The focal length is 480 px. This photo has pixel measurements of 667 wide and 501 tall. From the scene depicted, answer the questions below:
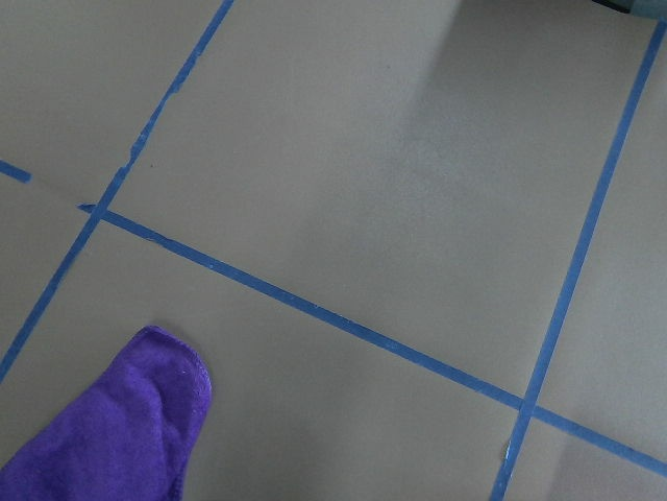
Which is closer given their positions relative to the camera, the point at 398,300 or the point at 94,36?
the point at 398,300

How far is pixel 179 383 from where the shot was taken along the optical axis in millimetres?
384

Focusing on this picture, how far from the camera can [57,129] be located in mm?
445

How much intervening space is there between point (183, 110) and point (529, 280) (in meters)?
0.350

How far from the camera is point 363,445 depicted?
1.261ft

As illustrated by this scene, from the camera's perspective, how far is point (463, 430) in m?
0.388

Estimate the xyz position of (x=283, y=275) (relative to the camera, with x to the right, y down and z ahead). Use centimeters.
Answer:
(-4.4, 2.3, 41.7)

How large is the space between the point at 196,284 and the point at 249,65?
0.712ft

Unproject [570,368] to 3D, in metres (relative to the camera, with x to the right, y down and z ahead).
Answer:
(0.197, 0.100, 0.401)

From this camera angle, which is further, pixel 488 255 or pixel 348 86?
pixel 348 86

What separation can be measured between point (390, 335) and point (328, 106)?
21.9cm

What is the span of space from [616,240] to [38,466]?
0.503 metres

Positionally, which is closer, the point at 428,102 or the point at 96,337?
the point at 96,337

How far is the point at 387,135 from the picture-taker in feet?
1.476

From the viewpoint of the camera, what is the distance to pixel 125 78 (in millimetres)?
460

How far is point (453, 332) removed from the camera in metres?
0.407

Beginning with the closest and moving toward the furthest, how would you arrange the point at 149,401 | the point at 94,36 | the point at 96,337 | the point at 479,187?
the point at 149,401
the point at 96,337
the point at 479,187
the point at 94,36

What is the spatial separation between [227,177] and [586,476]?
1.276 feet

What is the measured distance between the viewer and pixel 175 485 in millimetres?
373

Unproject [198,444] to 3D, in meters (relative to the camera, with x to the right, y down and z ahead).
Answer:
(-0.109, 0.156, 0.385)

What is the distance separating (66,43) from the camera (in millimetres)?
468

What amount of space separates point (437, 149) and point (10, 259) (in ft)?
1.277

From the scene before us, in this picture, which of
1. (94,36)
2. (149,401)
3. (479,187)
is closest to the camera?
(149,401)
